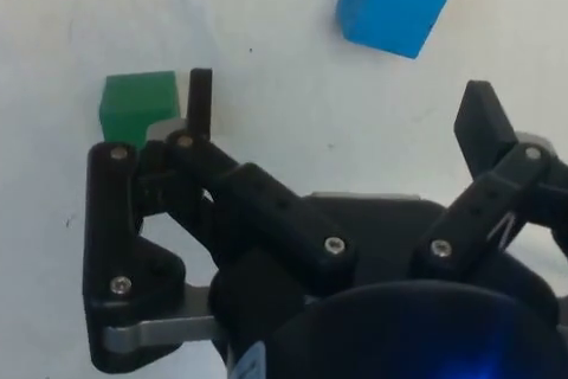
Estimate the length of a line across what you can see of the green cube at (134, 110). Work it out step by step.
Physical size ≈ 5.4 cm
Opposite edges: (99, 114), (179, 107)
Size in the image = √((179 - 99)² + (114 - 107)²) = 80 px
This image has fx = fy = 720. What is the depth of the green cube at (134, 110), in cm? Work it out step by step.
Depth = focal length × physical size / size in the image = 720 × 5.4 / 80 = 48.6 cm
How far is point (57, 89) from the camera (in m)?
0.523
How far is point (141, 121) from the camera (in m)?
0.483
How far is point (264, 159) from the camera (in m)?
0.567
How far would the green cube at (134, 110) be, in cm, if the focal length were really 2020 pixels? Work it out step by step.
Depth = focal length × physical size / size in the image = 2020 × 5.4 / 80 = 136.3 cm
